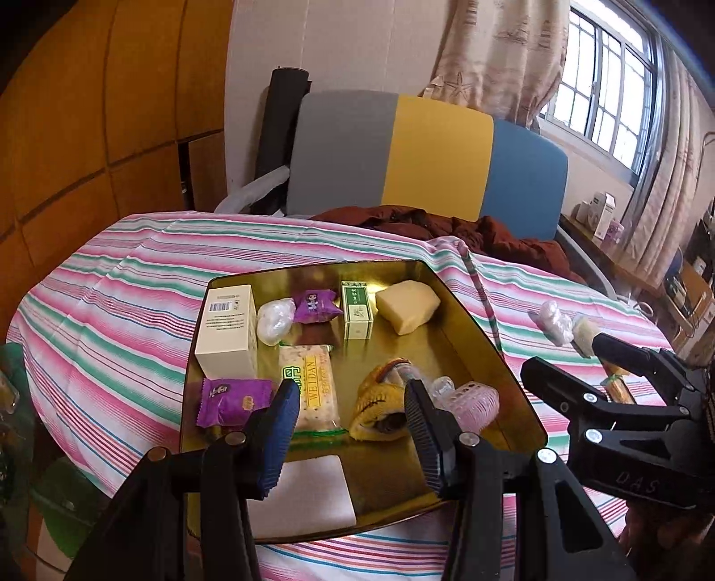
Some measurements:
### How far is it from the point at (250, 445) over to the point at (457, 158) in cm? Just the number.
105.0

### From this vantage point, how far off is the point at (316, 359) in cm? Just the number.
25.4

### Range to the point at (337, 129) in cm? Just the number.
86.4

